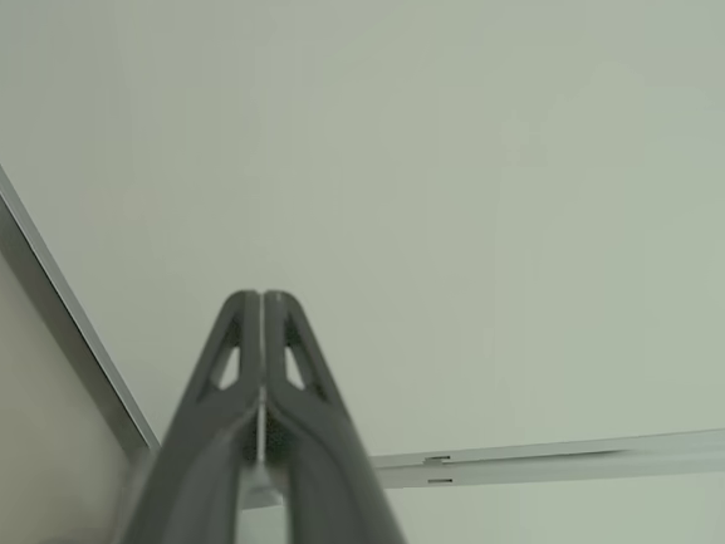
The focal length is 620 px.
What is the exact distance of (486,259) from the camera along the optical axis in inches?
26.57

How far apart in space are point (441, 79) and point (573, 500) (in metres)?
0.636

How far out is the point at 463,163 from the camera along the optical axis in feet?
1.998

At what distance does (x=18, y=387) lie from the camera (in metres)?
0.678

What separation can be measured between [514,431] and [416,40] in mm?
516

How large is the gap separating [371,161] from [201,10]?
8.20 inches

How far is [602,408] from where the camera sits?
0.803m

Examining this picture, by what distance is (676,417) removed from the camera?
81.2 cm

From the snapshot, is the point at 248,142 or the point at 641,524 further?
the point at 641,524

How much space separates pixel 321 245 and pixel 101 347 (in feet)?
1.071

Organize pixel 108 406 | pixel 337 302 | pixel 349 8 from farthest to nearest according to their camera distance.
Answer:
pixel 108 406 → pixel 337 302 → pixel 349 8

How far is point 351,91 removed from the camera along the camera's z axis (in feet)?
1.849

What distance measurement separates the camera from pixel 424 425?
824mm

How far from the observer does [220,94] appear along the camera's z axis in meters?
0.560

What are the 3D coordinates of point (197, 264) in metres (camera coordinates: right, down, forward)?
(-0.183, -0.009, 0.671)

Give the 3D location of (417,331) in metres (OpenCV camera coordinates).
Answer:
(0.061, 0.068, 0.731)

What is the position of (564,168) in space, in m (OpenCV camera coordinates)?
(0.184, -0.096, 0.614)

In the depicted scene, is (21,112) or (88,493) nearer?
(21,112)

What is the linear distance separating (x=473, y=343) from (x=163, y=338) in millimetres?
370

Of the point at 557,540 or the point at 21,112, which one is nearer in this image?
the point at 21,112

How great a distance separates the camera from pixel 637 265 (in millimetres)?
680

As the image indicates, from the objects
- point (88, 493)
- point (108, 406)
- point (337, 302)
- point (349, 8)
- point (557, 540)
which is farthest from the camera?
point (557, 540)

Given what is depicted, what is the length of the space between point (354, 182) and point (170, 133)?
188 mm
